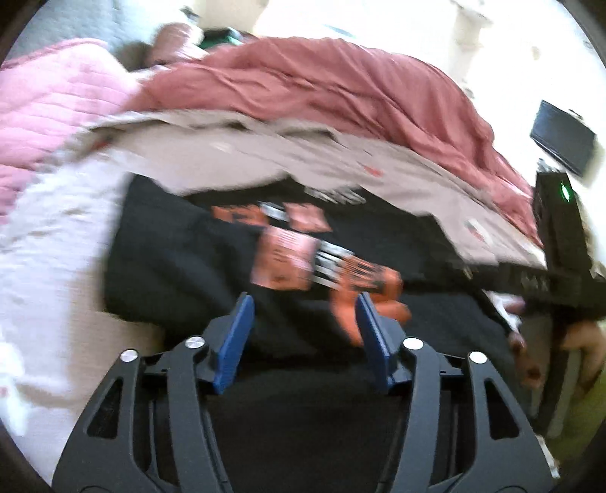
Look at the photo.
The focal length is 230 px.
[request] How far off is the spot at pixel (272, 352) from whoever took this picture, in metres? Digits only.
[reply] 0.141
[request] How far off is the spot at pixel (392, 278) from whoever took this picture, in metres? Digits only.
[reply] 0.197
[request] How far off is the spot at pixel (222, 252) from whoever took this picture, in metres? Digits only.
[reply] 0.186
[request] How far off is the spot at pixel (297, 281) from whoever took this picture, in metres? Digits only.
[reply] 0.179
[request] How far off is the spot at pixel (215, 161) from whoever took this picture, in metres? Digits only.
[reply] 0.350
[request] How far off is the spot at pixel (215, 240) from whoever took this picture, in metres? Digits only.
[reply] 0.195
